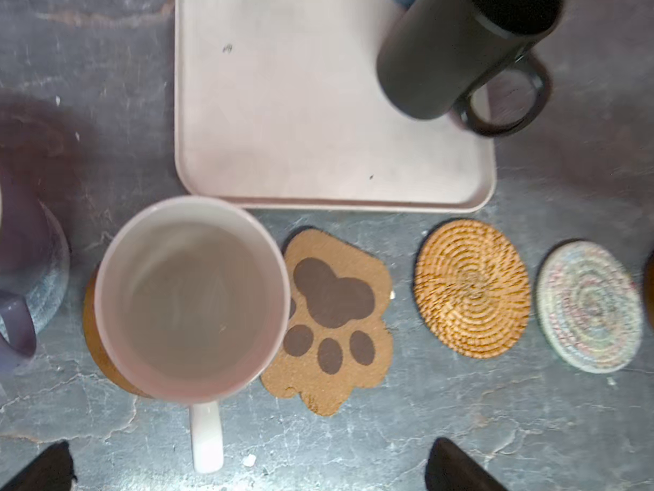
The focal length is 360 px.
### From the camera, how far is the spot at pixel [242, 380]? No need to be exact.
6 inches.

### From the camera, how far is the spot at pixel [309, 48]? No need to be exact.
12 inches.

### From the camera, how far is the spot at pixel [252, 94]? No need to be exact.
11 inches.

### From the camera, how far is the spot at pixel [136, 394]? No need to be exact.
9 inches.

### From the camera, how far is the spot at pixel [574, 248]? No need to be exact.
15 inches.

